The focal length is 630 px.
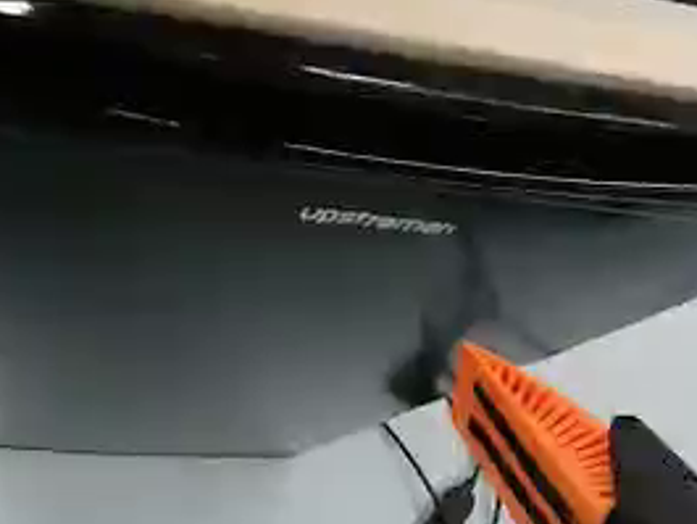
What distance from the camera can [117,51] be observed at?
198 millimetres

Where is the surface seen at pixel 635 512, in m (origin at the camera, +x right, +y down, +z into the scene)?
(0.051, 0.046, 0.133)

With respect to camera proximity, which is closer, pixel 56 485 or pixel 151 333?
pixel 151 333

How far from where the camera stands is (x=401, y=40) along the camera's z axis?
0.24 meters

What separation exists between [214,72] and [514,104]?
11.7 cm

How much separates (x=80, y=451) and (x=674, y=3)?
832 mm

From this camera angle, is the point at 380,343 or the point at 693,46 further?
the point at 380,343

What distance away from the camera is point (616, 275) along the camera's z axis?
1.232ft

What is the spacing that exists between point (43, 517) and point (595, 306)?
733 millimetres

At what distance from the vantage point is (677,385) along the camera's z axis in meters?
1.36

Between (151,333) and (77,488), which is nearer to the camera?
(151,333)

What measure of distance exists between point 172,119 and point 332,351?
10.92 inches

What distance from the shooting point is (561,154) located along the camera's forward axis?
0.28m

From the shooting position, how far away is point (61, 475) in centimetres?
82.2

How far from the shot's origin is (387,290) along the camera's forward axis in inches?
14.29

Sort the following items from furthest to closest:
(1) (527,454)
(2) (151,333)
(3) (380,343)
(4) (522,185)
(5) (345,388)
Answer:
1. (5) (345,388)
2. (3) (380,343)
3. (2) (151,333)
4. (4) (522,185)
5. (1) (527,454)

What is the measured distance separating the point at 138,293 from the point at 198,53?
0.17 meters

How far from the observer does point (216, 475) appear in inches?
36.25

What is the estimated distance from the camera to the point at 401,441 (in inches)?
42.16

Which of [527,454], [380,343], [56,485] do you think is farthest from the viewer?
[56,485]

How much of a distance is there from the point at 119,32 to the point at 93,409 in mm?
487

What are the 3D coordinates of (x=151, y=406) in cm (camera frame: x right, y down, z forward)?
(-19.1, 14.1, 59.5)

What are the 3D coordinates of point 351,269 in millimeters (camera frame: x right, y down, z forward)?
(0, 4, 335)
